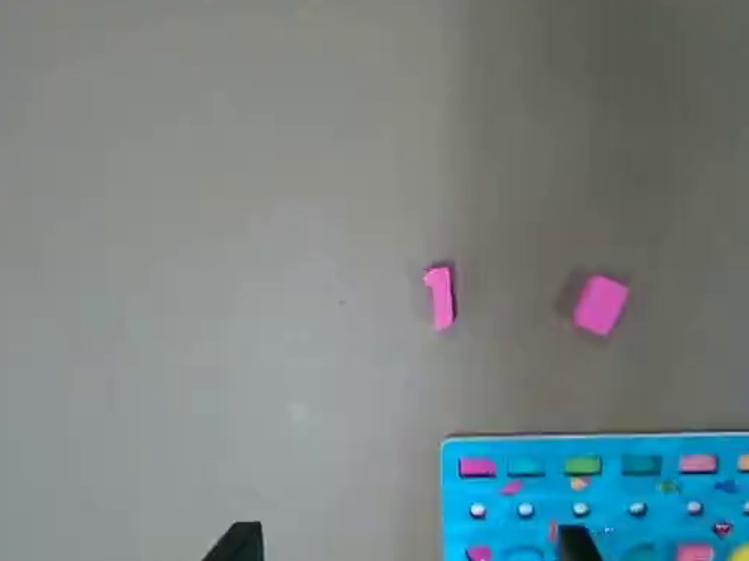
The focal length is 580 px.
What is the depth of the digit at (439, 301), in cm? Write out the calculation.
Physical size ≈ 3.9 cm
Endpoints: (437, 266), (441, 329)
Apparent size = sqrt((441 - 437)^2 + (329 - 266)^2) = 63 px
Distance = focal length * physical size / apparent size = 580 * 3.9 / 63 = 35.9 cm
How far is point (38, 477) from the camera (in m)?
0.411
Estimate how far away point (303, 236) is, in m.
0.366
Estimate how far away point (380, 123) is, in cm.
34.9
